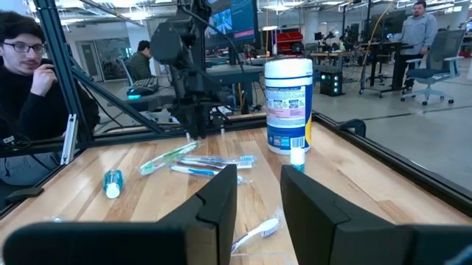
[request] If the right side of the image is trimmed away right up to the gripper, is the white cap @ x=297, y=151 removed?
[reply] yes
[request] Using top-left origin pixel coordinates, which of the toothbrush @ x=268, y=227 or the white cap @ x=297, y=151 has the maximum vertical coordinate?
[reply] the toothbrush
[request] With y measured upward from the image's bottom edge, is the y of the white cap @ x=297, y=151 less than the y of the toothbrush @ x=268, y=227?
[reply] no
